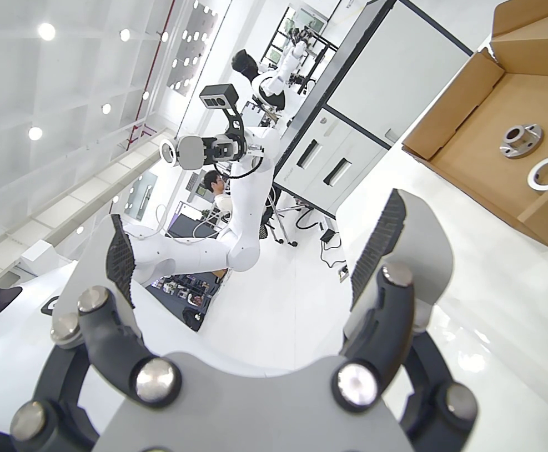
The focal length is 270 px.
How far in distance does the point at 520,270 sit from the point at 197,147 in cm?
48.0

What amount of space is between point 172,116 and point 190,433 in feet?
22.934

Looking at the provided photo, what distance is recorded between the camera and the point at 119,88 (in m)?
4.887

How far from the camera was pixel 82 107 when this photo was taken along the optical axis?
438.5 centimetres

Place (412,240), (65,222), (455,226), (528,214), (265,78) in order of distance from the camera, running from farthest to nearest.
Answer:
1. (65,222)
2. (265,78)
3. (455,226)
4. (528,214)
5. (412,240)

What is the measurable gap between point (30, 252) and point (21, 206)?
1118mm

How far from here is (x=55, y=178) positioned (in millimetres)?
4672

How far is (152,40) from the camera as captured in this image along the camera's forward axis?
509.0cm

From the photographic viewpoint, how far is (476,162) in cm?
43.8

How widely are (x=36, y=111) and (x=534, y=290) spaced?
536.6cm

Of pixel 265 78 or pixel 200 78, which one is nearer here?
pixel 265 78

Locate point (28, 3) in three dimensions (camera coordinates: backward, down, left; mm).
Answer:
(-2613, -2665, 2968)

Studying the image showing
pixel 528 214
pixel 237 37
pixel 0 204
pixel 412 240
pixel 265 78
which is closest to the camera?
pixel 412 240

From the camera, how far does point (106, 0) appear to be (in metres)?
3.582

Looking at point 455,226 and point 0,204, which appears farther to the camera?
point 0,204

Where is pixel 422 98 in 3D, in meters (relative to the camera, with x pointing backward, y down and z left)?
(-0.848, -0.417, -0.482)

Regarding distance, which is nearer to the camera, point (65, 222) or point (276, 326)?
point (276, 326)

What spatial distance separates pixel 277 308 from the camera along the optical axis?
2706 millimetres

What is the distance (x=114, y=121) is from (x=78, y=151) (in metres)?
1.047

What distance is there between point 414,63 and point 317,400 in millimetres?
1010

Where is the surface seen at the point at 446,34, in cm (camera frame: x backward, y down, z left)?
(-74.3, -57.3, -51.9)

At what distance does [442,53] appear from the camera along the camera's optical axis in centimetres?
77.0

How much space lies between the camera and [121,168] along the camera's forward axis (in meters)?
5.691
